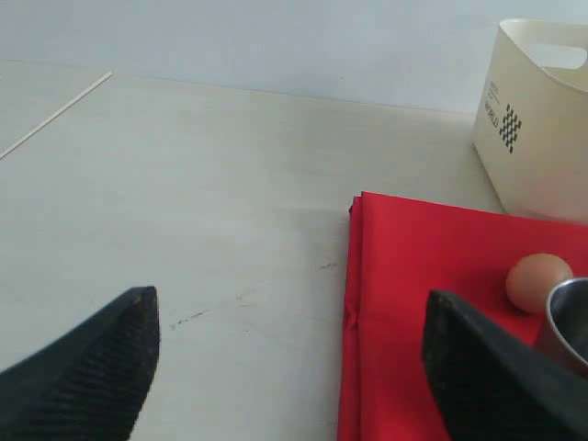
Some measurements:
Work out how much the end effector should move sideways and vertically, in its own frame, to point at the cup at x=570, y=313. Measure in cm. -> 15.5cm right / 7.9cm down
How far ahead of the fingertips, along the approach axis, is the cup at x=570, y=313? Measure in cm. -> Approximately 11.9cm
